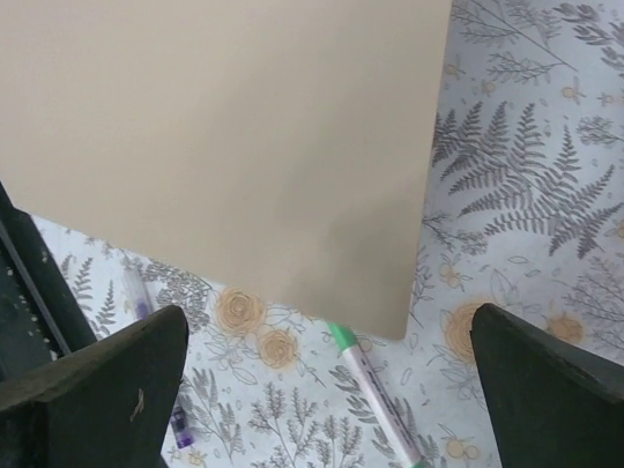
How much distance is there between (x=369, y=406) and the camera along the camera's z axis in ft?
1.104

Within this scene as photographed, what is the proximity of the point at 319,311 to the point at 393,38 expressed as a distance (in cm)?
11.0

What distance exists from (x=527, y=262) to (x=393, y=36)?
0.248 metres

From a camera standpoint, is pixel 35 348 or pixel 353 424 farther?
pixel 35 348

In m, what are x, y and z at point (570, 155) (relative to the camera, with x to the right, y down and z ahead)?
(0.184, -0.056, 0.349)

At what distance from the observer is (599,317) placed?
1.043 ft

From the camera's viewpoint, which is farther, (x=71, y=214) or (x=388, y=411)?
(x=388, y=411)

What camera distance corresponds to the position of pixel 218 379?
0.365 meters

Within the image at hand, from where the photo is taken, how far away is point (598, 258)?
32.7 cm

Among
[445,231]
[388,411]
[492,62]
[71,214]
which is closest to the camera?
[71,214]

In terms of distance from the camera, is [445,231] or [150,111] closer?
[150,111]

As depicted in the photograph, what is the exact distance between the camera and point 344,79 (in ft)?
0.488

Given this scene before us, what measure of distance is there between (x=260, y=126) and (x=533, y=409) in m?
0.120

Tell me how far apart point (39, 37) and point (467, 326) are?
28.8cm

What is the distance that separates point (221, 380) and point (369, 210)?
0.243m

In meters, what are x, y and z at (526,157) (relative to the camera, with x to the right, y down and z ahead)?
(0.155, -0.055, 0.356)

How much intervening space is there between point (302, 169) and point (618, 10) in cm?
33.7

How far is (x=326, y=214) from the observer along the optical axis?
178 millimetres

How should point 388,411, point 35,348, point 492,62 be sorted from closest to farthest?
1. point 388,411
2. point 492,62
3. point 35,348

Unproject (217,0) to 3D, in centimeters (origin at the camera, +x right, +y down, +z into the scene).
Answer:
(-2.9, -7.1, 15.7)

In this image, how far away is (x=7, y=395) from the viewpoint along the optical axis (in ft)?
0.267

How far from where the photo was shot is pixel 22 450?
0.071 meters

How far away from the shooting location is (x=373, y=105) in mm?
149
